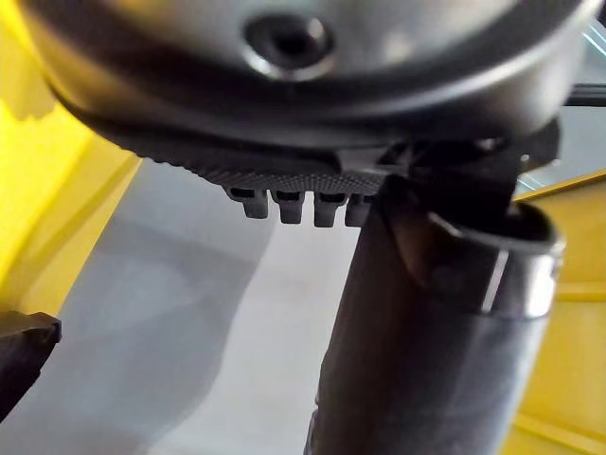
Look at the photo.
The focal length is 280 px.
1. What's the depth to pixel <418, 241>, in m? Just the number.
0.046
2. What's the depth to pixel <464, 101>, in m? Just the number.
0.044
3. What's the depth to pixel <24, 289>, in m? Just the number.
0.289
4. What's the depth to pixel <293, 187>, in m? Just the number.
0.082
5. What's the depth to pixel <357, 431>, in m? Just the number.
0.061
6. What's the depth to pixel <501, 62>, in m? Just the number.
0.040
